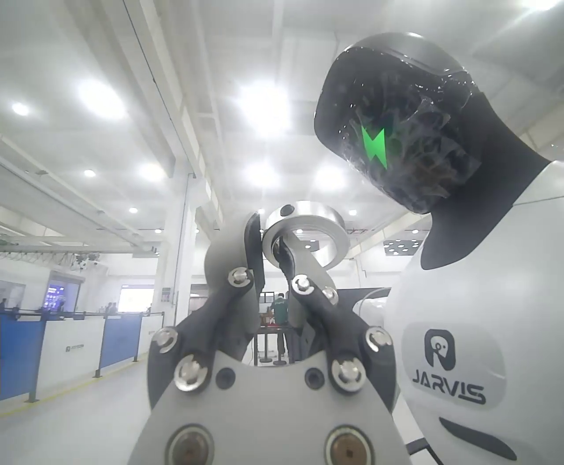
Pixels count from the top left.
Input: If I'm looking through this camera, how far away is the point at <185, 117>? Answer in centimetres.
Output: Roughly 425.3 cm from the viewpoint.
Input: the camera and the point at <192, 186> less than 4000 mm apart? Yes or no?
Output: No
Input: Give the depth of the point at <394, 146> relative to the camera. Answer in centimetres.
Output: 22.9 cm from the camera.
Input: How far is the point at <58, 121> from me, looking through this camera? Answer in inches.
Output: The camera is 137.2 in from the point at <58, 121>.
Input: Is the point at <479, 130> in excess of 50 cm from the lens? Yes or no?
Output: No
